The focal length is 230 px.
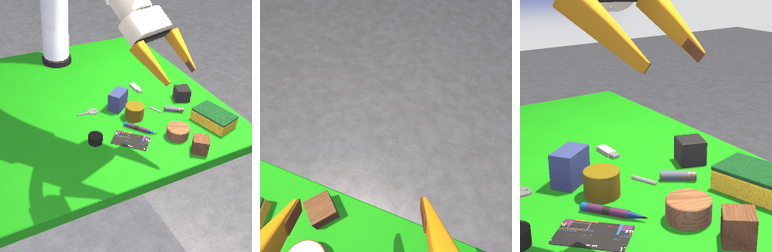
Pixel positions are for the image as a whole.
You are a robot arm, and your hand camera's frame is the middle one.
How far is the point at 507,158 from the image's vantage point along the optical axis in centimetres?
110.6

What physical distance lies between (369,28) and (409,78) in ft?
1.742

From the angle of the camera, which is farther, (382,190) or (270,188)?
(382,190)

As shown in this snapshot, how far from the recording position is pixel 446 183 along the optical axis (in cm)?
103.0

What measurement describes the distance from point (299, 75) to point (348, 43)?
1.307 ft

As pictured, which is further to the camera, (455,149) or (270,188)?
(455,149)

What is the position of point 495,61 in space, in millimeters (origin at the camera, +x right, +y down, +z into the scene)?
(744, -440, 1499)

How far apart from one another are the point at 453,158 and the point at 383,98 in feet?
1.655

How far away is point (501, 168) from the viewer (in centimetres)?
107.8

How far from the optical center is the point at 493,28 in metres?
1.703

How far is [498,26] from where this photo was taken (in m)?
1.718

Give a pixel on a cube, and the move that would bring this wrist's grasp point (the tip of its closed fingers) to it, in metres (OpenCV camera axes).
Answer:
(321, 210), offset (-0.073, 0.062, 0.159)

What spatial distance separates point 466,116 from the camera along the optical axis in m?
1.240

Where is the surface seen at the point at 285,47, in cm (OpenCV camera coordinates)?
(-63.8, -49.8, 148.1)

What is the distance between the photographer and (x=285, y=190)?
1.239 ft

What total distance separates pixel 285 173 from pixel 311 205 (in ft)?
0.309

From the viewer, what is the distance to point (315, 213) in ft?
1.068
